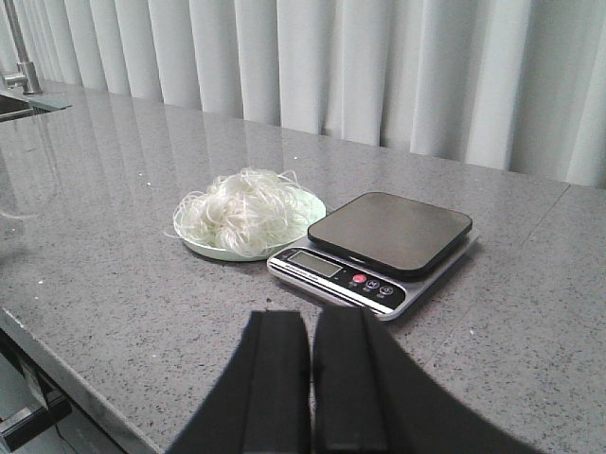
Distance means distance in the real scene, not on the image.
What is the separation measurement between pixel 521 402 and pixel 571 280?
0.18 meters

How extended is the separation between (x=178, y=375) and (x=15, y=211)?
0.44 m

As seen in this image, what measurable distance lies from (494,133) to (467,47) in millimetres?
143

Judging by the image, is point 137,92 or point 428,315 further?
point 137,92

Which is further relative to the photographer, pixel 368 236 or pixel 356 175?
pixel 356 175

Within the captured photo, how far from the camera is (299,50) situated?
0.91 meters

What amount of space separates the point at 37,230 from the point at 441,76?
0.64m

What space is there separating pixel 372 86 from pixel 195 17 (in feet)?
1.56

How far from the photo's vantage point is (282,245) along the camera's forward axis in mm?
493

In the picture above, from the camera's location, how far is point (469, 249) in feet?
1.70

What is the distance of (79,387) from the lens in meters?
0.36

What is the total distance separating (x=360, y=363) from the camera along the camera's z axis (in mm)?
89

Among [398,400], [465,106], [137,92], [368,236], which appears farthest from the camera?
[137,92]

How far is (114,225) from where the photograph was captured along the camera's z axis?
0.60 m

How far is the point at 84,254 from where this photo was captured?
535 mm

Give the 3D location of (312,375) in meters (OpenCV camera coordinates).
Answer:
(0.002, 0.031, 0.090)

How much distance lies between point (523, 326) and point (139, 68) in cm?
116.7

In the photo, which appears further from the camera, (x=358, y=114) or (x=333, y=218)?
(x=358, y=114)

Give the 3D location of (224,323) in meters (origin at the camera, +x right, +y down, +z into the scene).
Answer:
(-0.067, 0.095, 0.416)

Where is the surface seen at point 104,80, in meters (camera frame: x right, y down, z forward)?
(-0.594, -0.411, 1.428)

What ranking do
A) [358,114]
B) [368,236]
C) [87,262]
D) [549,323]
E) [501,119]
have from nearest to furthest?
[549,323], [368,236], [87,262], [501,119], [358,114]

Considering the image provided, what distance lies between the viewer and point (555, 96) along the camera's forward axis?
684 millimetres

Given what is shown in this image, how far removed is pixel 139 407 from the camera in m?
0.34
